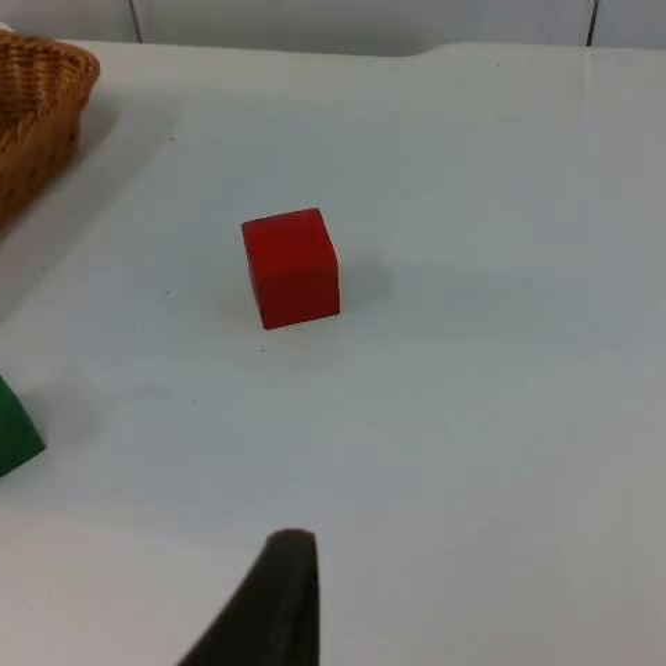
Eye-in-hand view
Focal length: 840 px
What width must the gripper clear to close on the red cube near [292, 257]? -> approximately 5.0 centimetres
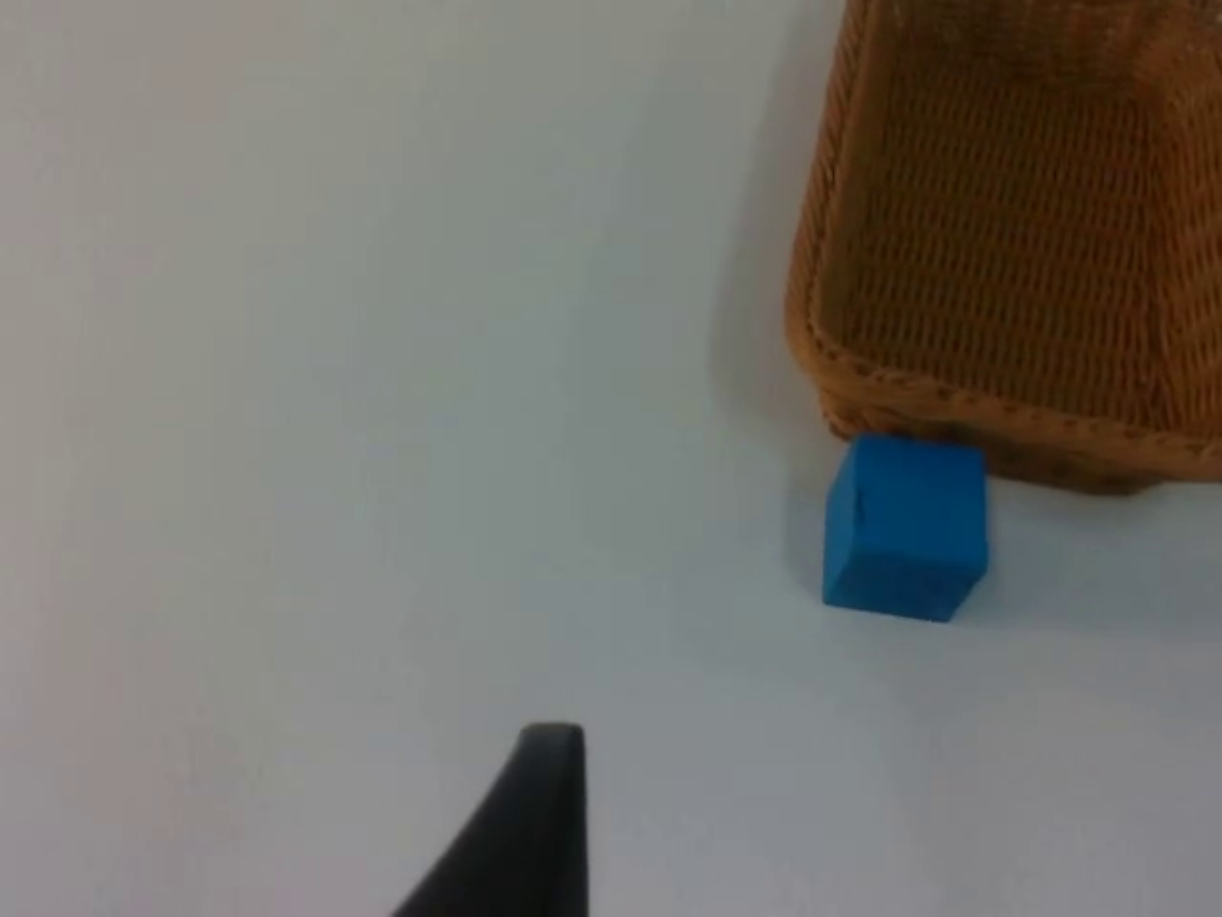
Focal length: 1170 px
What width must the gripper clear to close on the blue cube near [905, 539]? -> approximately 6.4 centimetres
